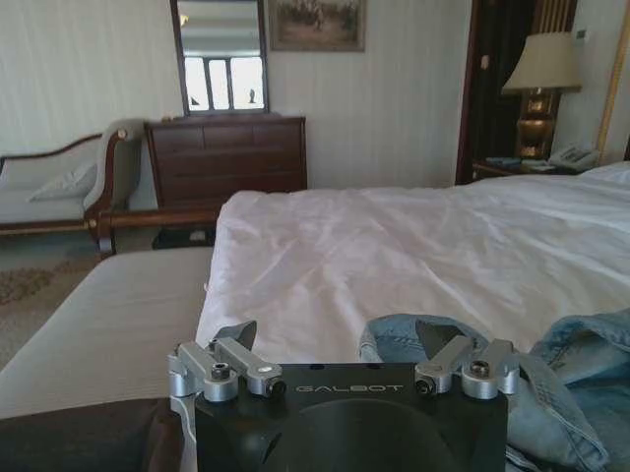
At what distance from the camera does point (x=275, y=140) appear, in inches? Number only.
116
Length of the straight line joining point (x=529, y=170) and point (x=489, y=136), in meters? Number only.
1.67
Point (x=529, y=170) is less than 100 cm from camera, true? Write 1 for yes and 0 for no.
0
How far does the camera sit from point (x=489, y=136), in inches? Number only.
144
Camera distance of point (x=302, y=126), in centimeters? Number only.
296
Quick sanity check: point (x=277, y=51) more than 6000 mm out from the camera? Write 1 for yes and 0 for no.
0
